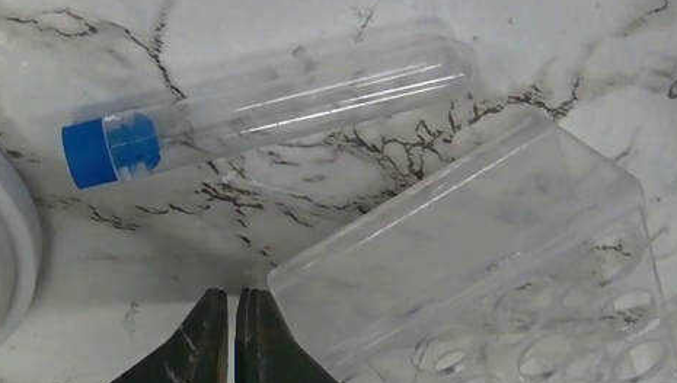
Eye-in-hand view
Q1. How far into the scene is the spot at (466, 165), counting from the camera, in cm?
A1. The depth is 15.3 cm.

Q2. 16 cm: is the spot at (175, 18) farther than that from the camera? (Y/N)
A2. N

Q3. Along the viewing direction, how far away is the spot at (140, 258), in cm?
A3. 14.1 cm from the camera.

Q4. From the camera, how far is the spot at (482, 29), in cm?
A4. Around 13.8 cm.

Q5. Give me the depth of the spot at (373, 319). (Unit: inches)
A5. The camera is 6.6 in from the spot at (373, 319).

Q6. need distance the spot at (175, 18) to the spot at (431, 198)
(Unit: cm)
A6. 7.2 cm or so.

